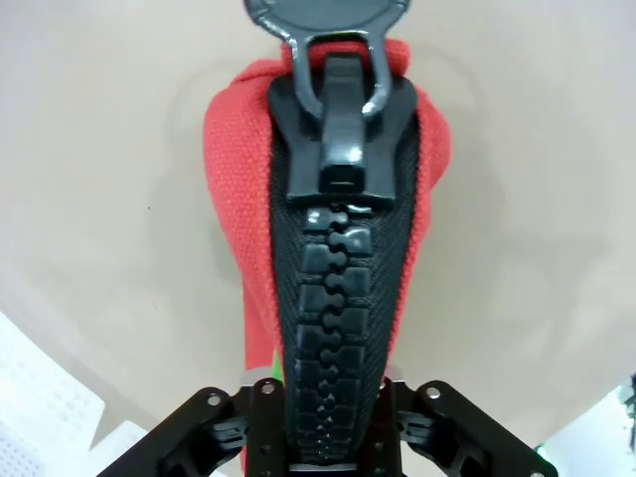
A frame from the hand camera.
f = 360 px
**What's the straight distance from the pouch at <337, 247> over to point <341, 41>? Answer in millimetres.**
41 mm.

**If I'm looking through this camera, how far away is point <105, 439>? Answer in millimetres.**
218 mm.

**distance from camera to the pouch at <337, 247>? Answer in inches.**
2.5 in.

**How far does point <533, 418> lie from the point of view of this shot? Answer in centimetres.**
24.3 cm.

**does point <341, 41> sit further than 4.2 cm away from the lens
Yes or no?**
Yes.

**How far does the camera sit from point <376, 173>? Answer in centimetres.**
6.3 cm.

